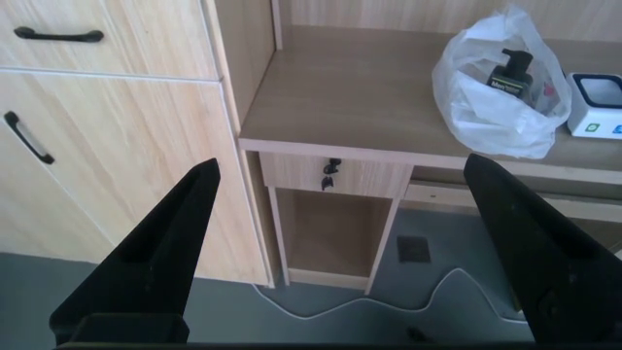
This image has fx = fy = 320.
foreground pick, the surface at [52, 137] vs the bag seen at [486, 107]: bag seen at [486, 107]
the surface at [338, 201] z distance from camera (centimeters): 102
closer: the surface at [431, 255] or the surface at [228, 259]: surface at [228, 259]
